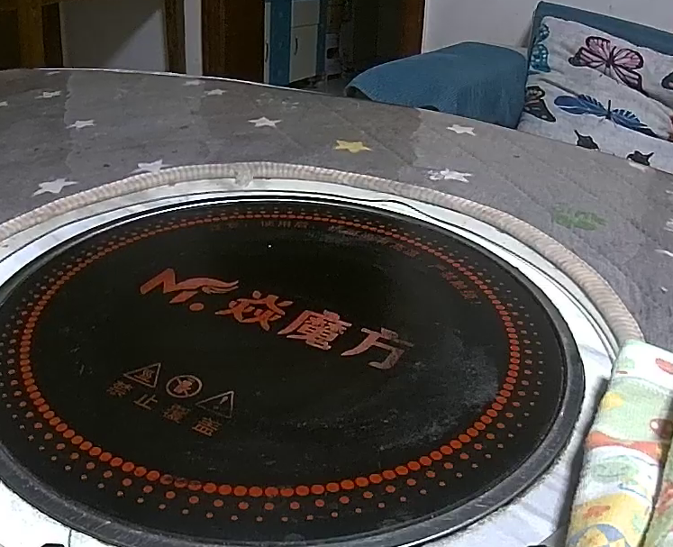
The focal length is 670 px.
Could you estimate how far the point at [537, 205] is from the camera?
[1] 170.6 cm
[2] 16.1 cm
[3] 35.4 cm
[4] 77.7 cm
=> [3] 35.4 cm
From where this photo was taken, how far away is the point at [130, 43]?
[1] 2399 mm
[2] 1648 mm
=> [1] 2399 mm
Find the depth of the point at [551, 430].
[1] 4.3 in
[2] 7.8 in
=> [2] 7.8 in
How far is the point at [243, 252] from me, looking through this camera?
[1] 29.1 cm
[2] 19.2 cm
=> [1] 29.1 cm
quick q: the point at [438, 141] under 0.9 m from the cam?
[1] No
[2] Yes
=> [2] Yes
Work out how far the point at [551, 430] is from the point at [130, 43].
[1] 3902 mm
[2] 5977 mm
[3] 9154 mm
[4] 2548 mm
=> [4] 2548 mm
